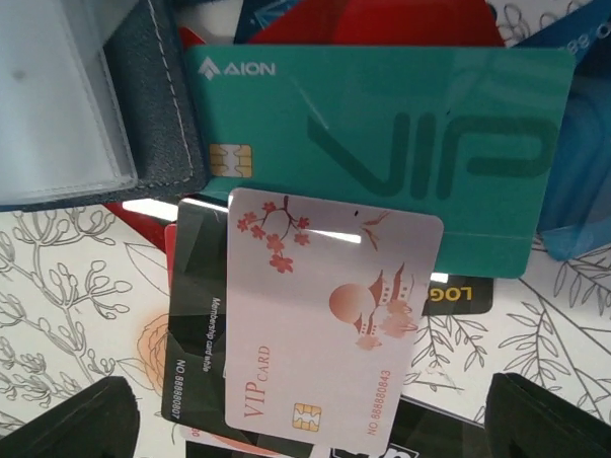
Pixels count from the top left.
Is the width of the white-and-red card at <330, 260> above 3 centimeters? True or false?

True

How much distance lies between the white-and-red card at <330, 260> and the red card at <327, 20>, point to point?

About 5.7 centimeters

